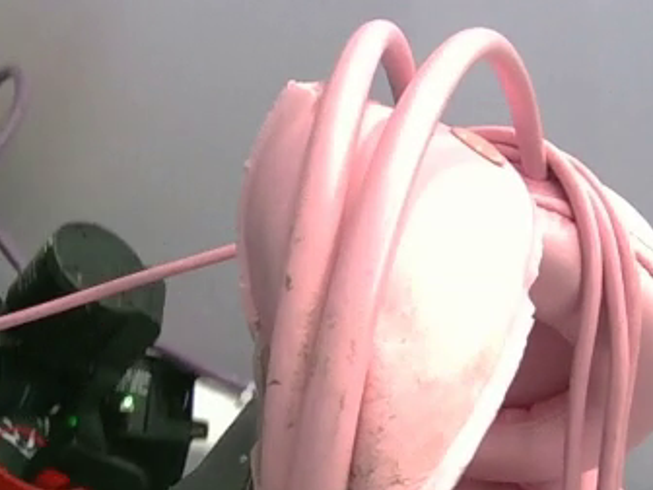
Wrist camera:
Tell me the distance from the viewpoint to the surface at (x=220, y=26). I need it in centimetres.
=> approximately 82.4 centimetres
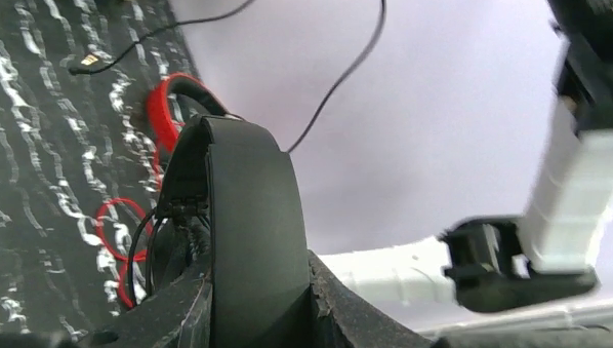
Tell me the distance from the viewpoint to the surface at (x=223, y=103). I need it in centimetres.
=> approximately 84.6 centimetres
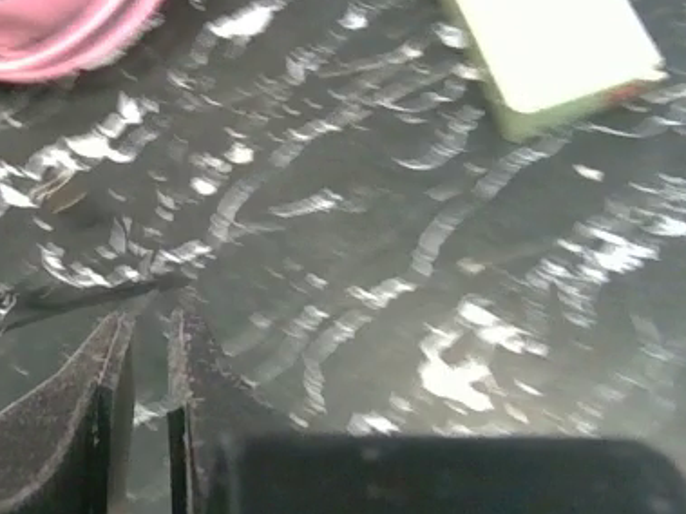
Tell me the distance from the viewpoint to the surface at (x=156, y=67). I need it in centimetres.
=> approximately 37.7 centimetres
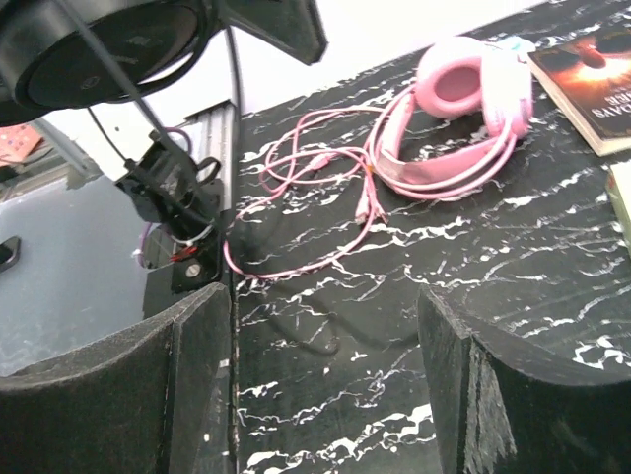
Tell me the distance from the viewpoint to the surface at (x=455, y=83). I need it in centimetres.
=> approximately 54.1 centimetres
